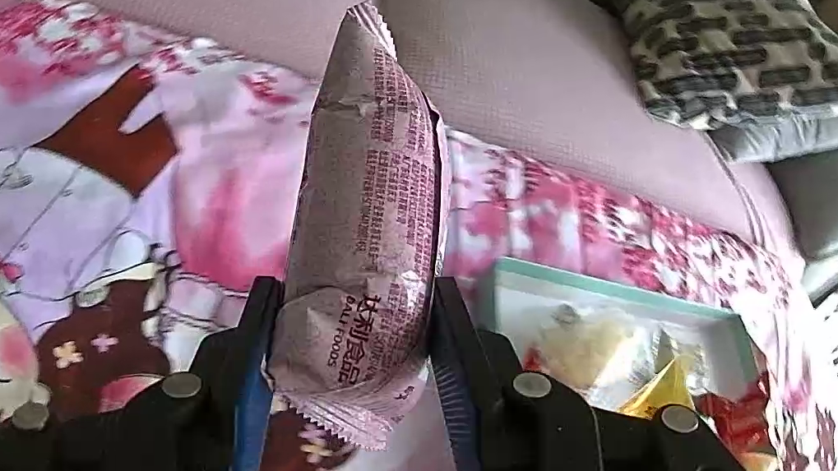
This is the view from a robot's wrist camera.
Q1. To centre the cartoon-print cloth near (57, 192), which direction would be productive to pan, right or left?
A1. left

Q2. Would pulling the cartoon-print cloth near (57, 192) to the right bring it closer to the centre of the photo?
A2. yes

